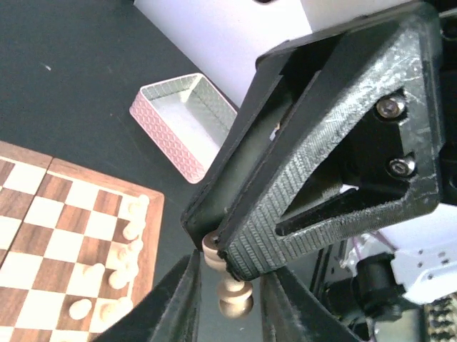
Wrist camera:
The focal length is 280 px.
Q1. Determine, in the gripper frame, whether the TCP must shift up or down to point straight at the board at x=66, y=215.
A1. Down

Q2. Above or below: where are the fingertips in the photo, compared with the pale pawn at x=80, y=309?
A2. Above

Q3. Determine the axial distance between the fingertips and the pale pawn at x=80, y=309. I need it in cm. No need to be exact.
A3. 11 centimetres

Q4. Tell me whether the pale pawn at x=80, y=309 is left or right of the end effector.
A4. Left

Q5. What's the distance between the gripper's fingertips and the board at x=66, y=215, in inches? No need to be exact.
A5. 11 inches

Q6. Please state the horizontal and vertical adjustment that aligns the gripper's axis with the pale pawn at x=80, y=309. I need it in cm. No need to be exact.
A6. 14 centimetres to the left; 16 centimetres down

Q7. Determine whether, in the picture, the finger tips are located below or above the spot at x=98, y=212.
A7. Below

